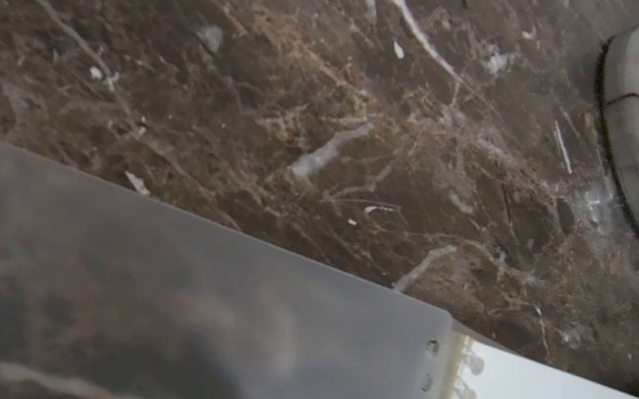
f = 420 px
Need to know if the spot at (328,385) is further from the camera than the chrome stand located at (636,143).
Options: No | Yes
No

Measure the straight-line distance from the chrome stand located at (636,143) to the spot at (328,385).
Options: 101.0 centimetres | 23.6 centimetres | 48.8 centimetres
23.6 centimetres

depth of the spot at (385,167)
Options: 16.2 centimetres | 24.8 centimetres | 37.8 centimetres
16.2 centimetres

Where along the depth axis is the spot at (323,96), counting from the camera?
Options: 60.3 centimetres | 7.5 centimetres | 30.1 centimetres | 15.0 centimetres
15.0 centimetres

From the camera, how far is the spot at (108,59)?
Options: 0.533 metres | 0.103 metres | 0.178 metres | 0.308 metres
0.103 metres

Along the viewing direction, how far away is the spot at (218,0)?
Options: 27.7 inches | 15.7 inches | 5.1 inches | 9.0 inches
5.1 inches

